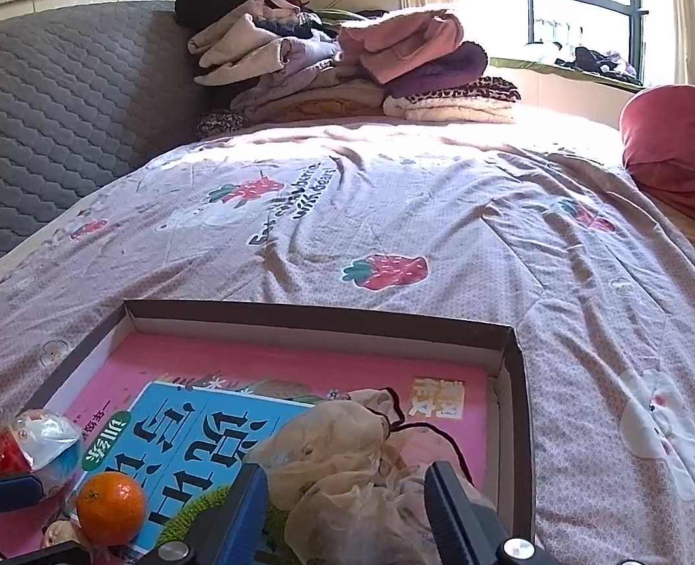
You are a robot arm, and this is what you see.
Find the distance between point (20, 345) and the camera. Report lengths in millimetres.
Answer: 310 millimetres
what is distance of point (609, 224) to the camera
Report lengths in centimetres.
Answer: 40.6 centimetres
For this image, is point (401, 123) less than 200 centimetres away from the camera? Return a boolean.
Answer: True
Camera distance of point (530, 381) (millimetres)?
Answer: 227 millimetres
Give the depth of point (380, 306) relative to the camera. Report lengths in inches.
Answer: 12.2 inches
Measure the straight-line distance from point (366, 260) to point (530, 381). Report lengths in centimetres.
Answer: 18.8 centimetres
